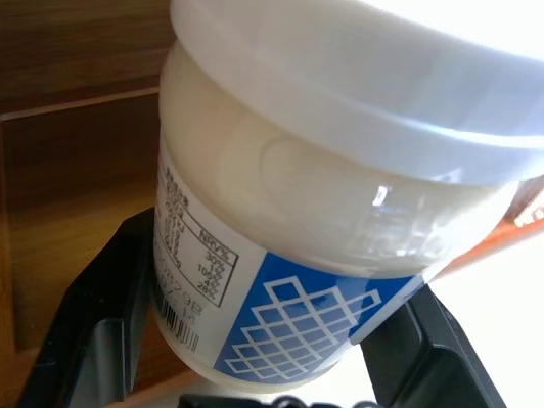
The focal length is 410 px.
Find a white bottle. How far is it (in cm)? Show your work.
Location: (283, 174)
Endpoints: (161, 167), (516, 181)
Apparent size = sqrt((516 - 161)**2 + (181 - 167)**2) = 355 px
Actual size ~ 5.0 cm
Distance from the camera = focal length * actual size / apparent size = 410 * 5.0 / 355 = 5.8 cm
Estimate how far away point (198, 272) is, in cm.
6.5
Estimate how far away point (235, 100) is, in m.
0.055
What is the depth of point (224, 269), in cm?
6.1
